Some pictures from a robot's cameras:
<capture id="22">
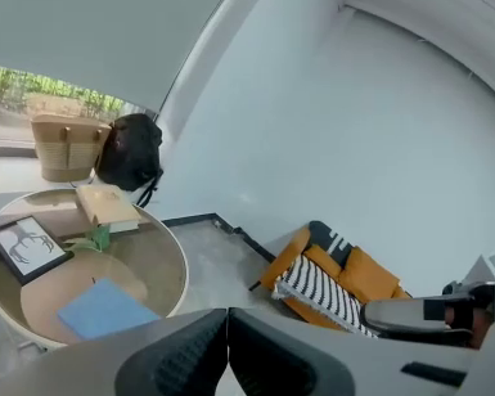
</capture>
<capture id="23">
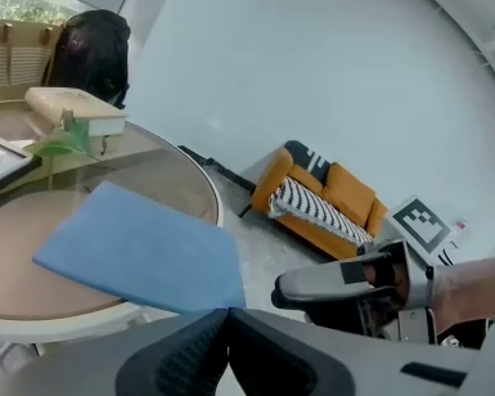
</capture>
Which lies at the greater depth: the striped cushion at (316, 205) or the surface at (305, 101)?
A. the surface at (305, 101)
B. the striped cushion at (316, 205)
A
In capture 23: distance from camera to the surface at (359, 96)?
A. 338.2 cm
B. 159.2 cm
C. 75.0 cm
B
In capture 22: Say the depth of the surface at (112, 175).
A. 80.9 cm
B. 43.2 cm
A
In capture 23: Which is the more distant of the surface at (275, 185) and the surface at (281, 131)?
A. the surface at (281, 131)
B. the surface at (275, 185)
A
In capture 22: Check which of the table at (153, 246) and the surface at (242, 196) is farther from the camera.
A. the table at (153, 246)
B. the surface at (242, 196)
B
